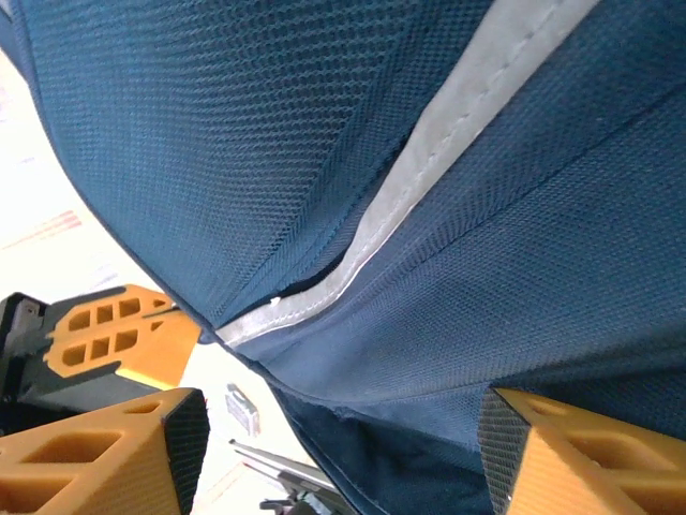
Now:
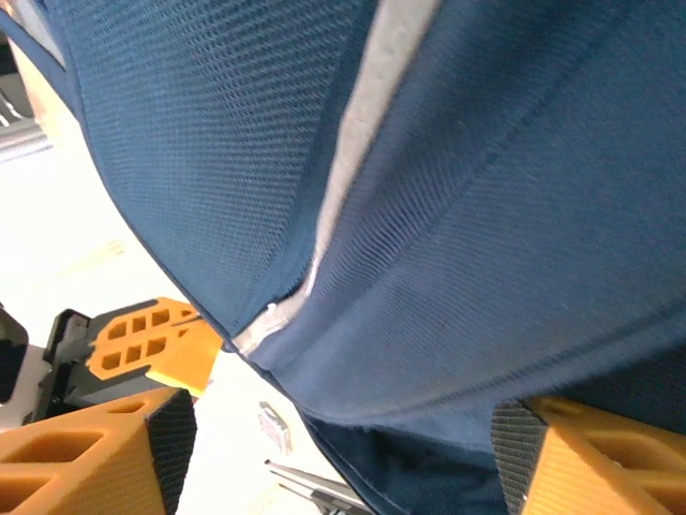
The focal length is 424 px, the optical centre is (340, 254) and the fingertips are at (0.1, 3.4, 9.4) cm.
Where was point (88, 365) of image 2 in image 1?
[46, 360]
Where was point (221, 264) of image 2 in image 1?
[206, 254]
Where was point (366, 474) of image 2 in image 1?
[352, 475]
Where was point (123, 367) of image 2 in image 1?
[89, 363]
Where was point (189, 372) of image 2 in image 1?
[163, 369]
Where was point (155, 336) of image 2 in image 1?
[125, 328]
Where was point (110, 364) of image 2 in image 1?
[73, 359]
